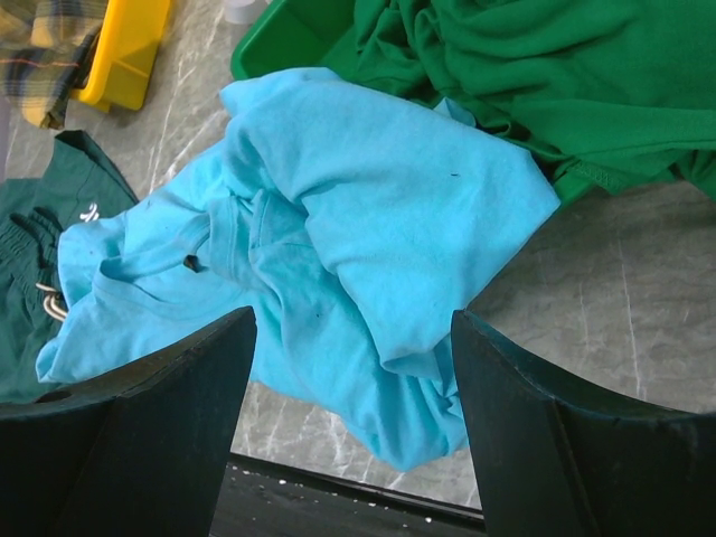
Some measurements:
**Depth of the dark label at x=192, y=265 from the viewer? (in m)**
0.395 metres

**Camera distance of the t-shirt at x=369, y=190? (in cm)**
23.8 centimetres

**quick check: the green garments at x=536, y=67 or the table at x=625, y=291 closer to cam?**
The green garments

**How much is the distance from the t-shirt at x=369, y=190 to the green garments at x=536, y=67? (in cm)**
9.9 centimetres

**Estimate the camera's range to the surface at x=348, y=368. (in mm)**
276 millimetres

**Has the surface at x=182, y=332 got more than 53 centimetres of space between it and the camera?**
No

